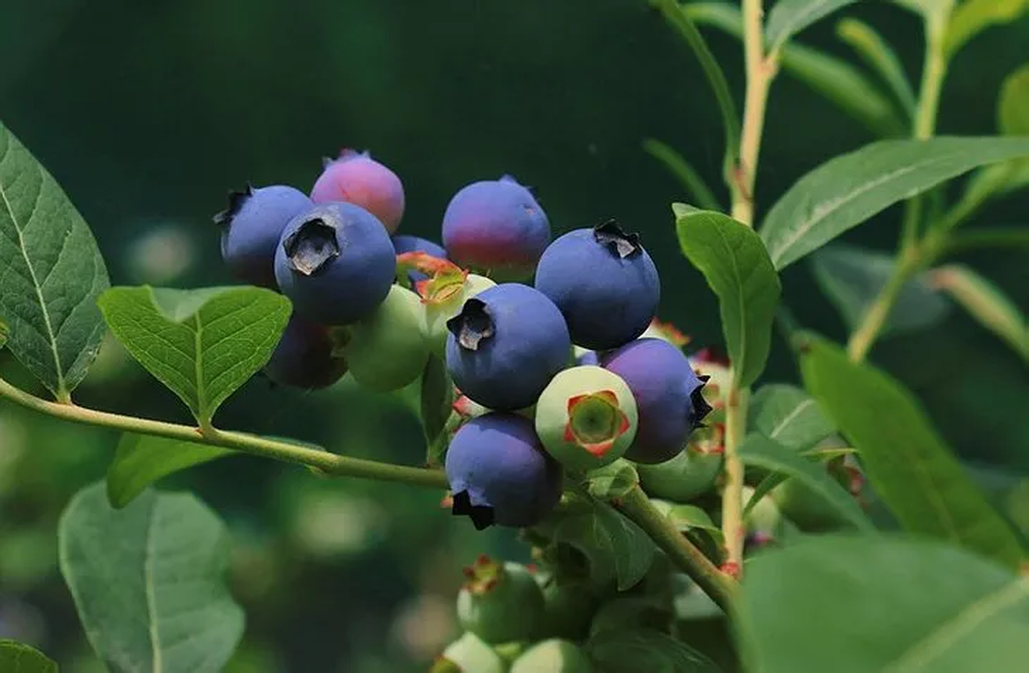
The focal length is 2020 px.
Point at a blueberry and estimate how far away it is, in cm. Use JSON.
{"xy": [601, 285], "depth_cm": 25.4}
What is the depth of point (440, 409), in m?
0.266
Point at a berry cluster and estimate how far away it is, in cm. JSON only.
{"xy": [478, 323], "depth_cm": 24.7}
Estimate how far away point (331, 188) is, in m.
0.281
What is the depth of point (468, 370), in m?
0.246
